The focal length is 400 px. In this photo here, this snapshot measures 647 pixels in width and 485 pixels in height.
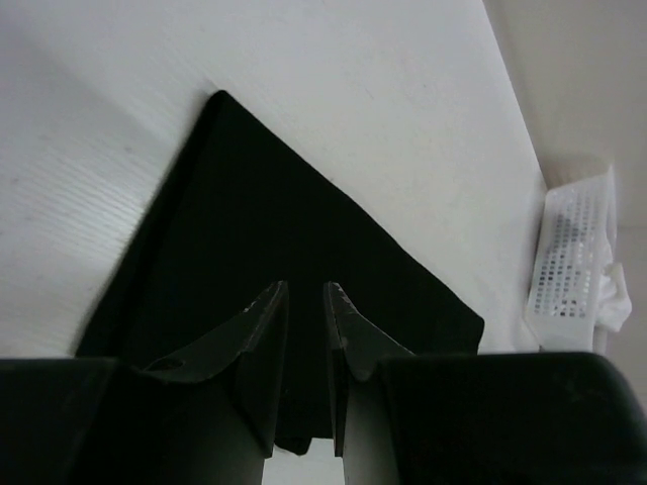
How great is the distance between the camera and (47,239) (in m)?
0.159

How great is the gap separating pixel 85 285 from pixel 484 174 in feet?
1.599

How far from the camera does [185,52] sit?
0.200 metres

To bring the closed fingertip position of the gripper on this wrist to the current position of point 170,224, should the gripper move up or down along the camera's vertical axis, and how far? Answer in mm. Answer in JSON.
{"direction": "up", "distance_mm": 28}

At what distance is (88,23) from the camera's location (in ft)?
0.547

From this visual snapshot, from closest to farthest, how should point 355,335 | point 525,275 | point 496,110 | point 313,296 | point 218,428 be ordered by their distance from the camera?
point 218,428 < point 355,335 < point 313,296 < point 496,110 < point 525,275

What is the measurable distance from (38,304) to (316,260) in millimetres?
164

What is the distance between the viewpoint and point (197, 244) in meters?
0.207

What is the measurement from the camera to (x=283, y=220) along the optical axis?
0.826 ft

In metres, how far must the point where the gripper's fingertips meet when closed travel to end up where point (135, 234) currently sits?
0.090

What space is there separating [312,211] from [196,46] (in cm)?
12.1

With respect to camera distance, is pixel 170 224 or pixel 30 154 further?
pixel 170 224

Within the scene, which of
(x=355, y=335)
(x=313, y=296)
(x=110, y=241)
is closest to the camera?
(x=355, y=335)

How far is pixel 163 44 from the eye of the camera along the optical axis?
0.626 feet

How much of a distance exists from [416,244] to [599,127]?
19.19 inches

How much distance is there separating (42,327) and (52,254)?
0.099 ft

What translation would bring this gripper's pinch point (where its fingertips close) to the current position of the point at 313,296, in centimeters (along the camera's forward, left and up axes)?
(12.5, -0.3, -1.7)

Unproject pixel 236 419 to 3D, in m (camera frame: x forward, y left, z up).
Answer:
(0.076, 0.015, -0.033)

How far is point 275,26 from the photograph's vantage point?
9.55 inches

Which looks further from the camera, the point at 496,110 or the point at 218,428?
the point at 496,110

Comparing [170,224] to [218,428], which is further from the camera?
[170,224]

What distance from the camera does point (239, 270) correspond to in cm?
22.8

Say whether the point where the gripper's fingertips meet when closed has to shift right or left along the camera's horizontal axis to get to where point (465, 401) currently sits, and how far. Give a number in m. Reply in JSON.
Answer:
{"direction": "right", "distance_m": 0.017}

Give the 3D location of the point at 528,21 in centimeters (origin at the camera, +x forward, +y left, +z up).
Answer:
(52.8, -28.8, 30.7)

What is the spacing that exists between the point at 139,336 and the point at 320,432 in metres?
0.160

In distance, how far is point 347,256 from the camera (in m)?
0.300

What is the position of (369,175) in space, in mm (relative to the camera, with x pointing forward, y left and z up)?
(322, -44, 59)
